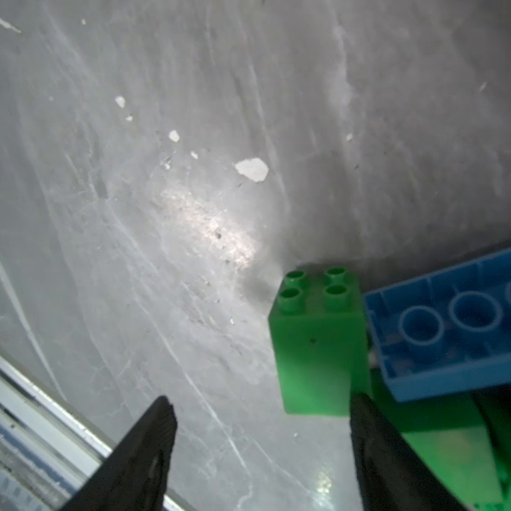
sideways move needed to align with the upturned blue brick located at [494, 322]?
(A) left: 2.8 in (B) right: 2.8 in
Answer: B
